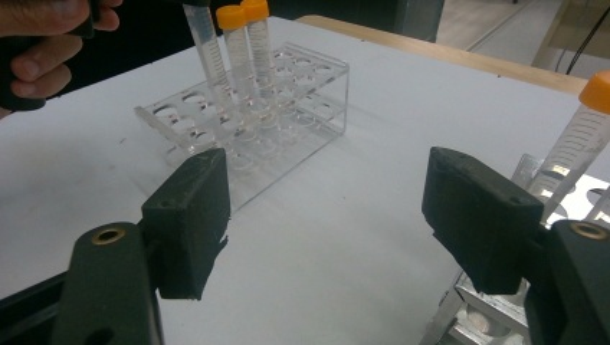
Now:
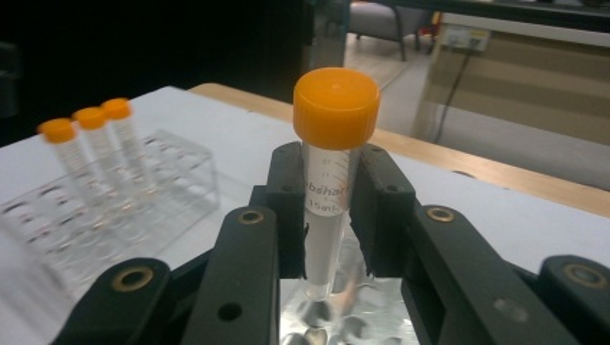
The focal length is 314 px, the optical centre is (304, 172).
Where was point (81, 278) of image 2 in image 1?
hidden
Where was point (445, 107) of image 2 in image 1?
[577, 52]
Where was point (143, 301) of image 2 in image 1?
on the gripper
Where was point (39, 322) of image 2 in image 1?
hidden
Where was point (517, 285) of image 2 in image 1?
on the gripper
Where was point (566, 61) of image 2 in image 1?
out of view
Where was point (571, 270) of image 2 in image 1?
on the gripper
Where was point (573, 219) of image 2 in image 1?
out of view
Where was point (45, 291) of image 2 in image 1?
hidden
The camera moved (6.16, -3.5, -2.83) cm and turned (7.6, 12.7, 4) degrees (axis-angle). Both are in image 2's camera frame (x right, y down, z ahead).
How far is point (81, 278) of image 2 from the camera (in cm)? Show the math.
Same point in image 1: hidden, so can't triangulate
Estimated depth ~ 23.3 cm
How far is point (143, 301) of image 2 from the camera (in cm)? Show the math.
Same point in image 1: it moves with the camera, so can't triangulate
Estimated depth ~ 5.1 cm
